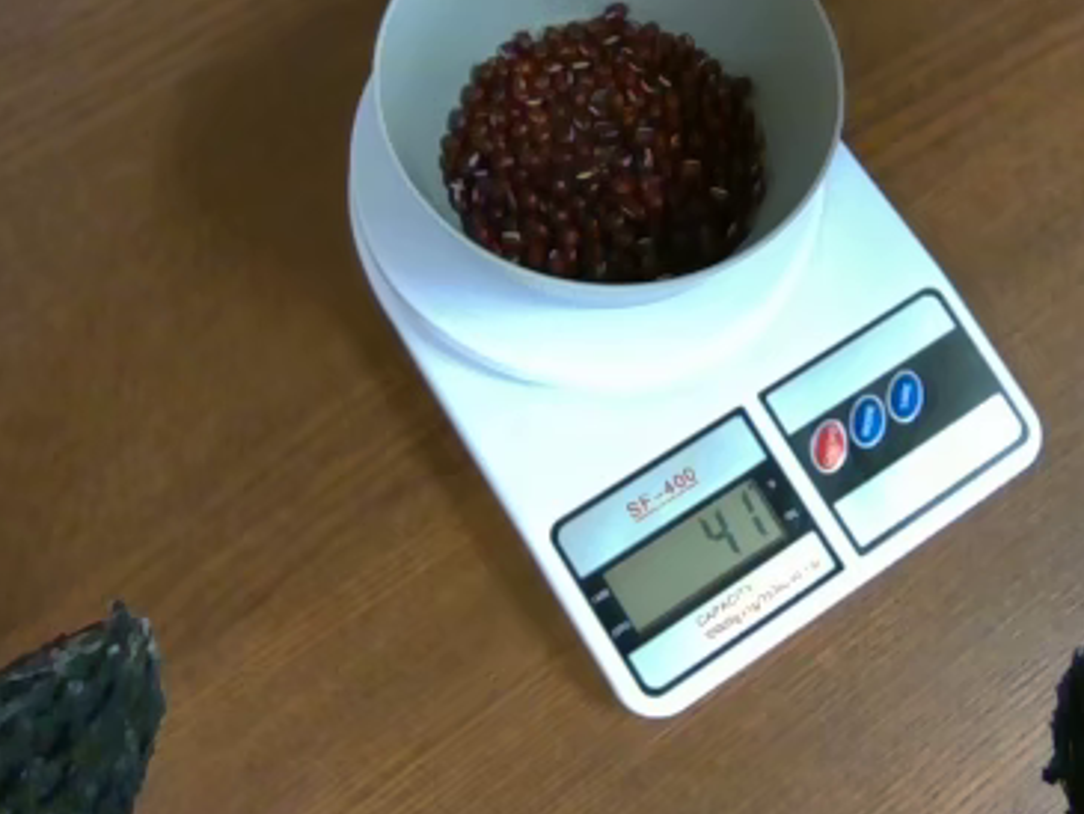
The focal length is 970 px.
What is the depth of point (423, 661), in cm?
27.9
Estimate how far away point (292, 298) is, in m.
0.311
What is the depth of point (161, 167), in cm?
32.3
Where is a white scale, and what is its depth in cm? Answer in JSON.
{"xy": [732, 435], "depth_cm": 28.4}
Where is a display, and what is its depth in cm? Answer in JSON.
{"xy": [726, 536], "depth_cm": 27.8}
